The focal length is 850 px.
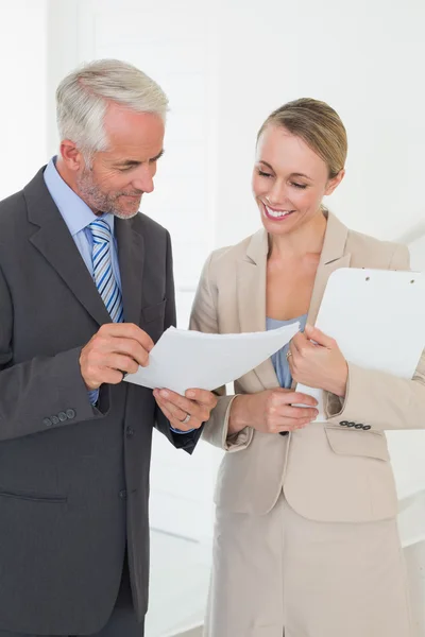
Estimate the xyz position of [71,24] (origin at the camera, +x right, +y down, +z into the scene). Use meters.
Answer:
(-0.74, -1.55, 4.48)

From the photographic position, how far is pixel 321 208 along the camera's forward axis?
212 centimetres

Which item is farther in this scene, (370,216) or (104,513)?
(370,216)

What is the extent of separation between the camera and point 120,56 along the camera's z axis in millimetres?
4461

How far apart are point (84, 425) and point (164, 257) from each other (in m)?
0.47

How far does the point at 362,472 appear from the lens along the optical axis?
191 cm

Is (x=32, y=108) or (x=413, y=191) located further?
(x=32, y=108)

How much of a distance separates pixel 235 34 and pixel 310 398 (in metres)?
2.57

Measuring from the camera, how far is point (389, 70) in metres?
3.47

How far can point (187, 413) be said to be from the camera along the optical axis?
72.7 inches

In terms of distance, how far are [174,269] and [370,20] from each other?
1.57 metres

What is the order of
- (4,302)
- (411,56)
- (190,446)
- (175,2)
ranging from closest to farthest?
(4,302) → (190,446) → (411,56) → (175,2)

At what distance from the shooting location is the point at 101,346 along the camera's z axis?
158 centimetres

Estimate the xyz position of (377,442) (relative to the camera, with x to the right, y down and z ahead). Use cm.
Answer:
(38, 28, 195)

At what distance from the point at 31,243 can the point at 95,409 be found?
371 millimetres

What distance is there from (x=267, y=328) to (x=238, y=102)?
2.26 metres

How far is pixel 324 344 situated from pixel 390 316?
5.9 inches

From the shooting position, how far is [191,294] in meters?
4.48

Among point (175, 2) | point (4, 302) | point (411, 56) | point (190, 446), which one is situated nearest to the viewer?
point (4, 302)

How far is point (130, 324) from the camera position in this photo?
1.59 metres

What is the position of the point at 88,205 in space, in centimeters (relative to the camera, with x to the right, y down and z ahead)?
(-27, -24, 184)

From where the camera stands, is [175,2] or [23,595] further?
[175,2]

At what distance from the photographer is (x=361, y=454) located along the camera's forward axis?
1.92 meters
